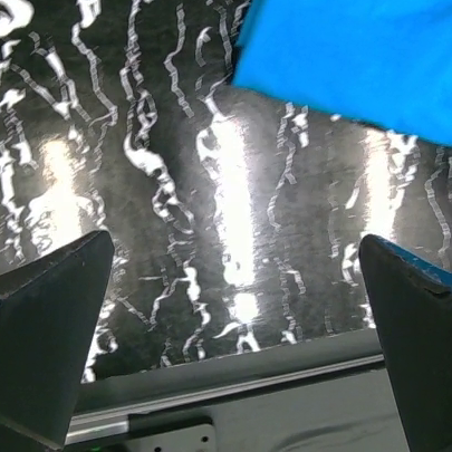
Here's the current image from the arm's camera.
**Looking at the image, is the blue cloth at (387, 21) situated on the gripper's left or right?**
right

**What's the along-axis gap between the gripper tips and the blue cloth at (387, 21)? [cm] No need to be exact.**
~23cm

